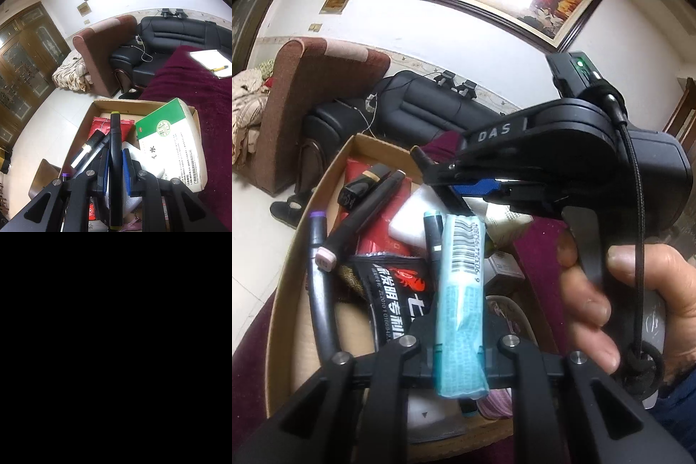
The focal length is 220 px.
Input: Give the range difference of the teal cap at (434, 236) relative to the shallow brown cardboard box at (283, 286). Measure in centimetres. Reply in plain English.
Output: Behind the shallow brown cardboard box at (283, 286), at a greater camera distance, sits the teal cap at (434, 236), by 6.6 centimeters.
Input: If you measured straight from the pink cap at (325, 259) to the red crayfish at (397, 286) with a ruler, what would you get? Measure in centimetres. Reply in plain English.
Output: The estimated distance from the red crayfish at (397, 286) to the pink cap at (325, 259) is 4.3 centimeters.
Input: How much distance separates the camera from the purple cap at (317, 214)? Measure in centimetres. Reply in plain English.
Output: In camera coordinates, the purple cap at (317, 214) has a depth of 12.6 centimeters.
Input: Depth to the point at (315, 140), please. Measure in centimetres. Reply in plain English.
Output: By my estimate, the point at (315, 140) is 91.1 centimeters from the camera.
Input: How far back from the lens is the red crayfish at (397, 286)? Measure in centimetres. Reply in plain English.
Output: The red crayfish at (397, 286) has a depth from the camera of 11.6 centimeters.
Input: Is the pink cap at (325, 259) nearer than 20 centimeters to the camera or not? Answer yes or no.
Output: Yes.
Input: Can you measure the shallow brown cardboard box at (283, 286) to the barcode at (464, 246)? Measure in centimetres. Reply in plain English.
Output: The shallow brown cardboard box at (283, 286) and the barcode at (464, 246) sit about 10.1 centimeters from each other.
Input: Please tell me the depth of the barcode at (464, 246) as seen from the camera. Measure in centimetres. Reply in plain English.
Output: The camera's distance to the barcode at (464, 246) comes out to 10.9 centimeters.
